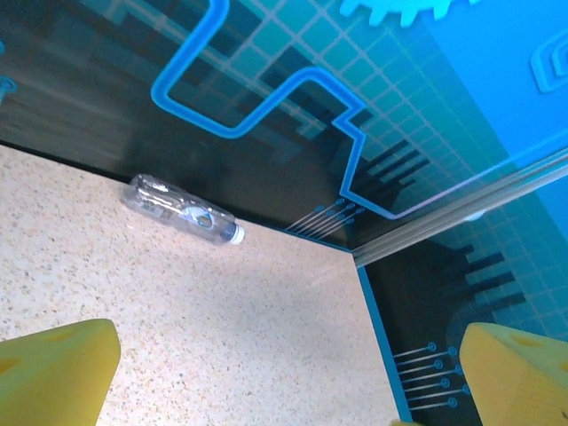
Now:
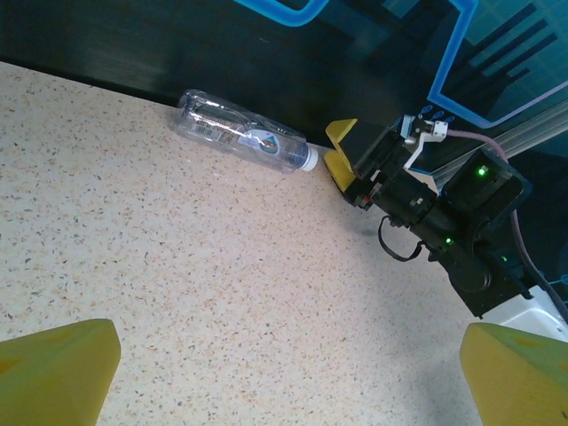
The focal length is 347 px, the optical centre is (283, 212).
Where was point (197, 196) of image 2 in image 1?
[135, 260]
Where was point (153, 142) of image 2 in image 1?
[104, 212]
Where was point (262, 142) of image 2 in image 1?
[196, 219]
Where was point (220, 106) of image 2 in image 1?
[164, 189]
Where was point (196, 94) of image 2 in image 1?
[145, 178]
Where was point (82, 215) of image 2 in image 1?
[32, 270]
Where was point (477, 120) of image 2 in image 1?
[384, 212]
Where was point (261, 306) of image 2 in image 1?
[177, 358]
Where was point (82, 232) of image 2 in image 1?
[30, 284]
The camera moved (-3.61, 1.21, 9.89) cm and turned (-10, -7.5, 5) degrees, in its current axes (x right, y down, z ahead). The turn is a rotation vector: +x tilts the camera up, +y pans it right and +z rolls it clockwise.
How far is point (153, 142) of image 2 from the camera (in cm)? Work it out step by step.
Match in image 1: (104, 212)
Lens distortion: small
With the camera's turn undone = (104, 212) rotated by (10, 7.5, -5) degrees = (155, 166)
Parallax in y = 166 − 142 = 24 px
Pixels from centre = 166 − 212 = -46 px
Depth = (focal length × move down − pixels from centre × move ahead) / parallax = (347 × 1.21 − (-46) × 9.89) / 24 = (419.87 − (-454.94)) / 24 = 874.81 / 24 = 36.5 cm
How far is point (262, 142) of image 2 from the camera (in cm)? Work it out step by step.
Match in image 1: (196, 219)
Lens distortion: small
With the camera's turn undone = (196, 219) rotated by (10, 7.5, -5) degrees = (241, 164)
Parallax in y = 164 − 142 = 22 px
Pixels from centre = 164 − 212 = -48 px
Depth = (focal length × move down − pixels from centre × move ahead) / parallax = (347 × 1.21 − (-48) × 9.89) / 22 = (419.87 − (-474.72)) / 22 = 894.59 / 22 = 40.7 cm
